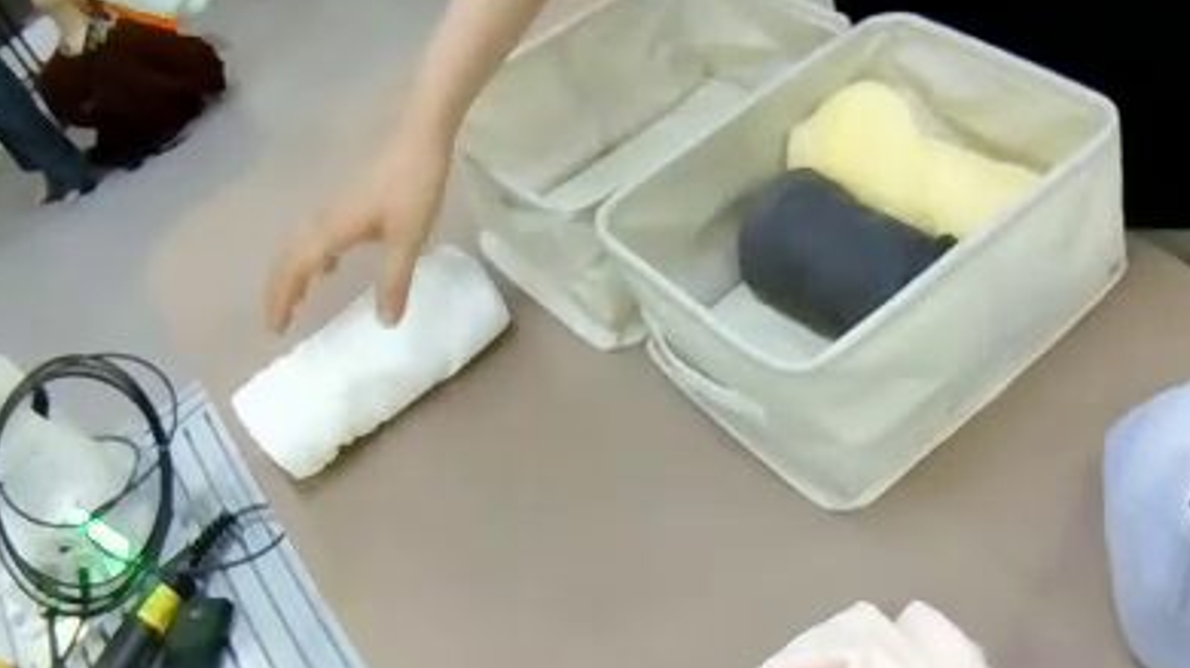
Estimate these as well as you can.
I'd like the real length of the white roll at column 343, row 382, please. 21.3 cm.
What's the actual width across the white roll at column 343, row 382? 8.6 cm.
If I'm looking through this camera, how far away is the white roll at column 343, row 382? 77.5 cm.
